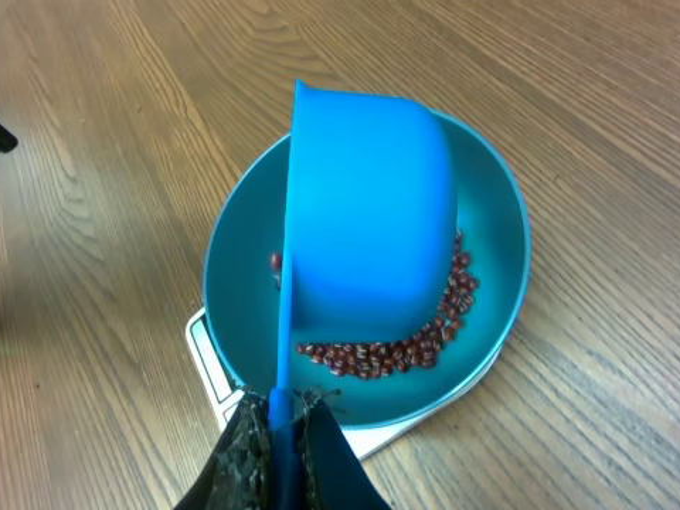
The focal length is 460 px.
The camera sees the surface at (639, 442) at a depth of 24.8 cm.
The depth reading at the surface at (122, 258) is 42.8 cm.
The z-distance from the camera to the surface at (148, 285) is 40.5 cm.
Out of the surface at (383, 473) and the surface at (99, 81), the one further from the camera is the surface at (99, 81).
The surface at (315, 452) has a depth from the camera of 6.8 cm.
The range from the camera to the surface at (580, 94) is 32.3 cm.
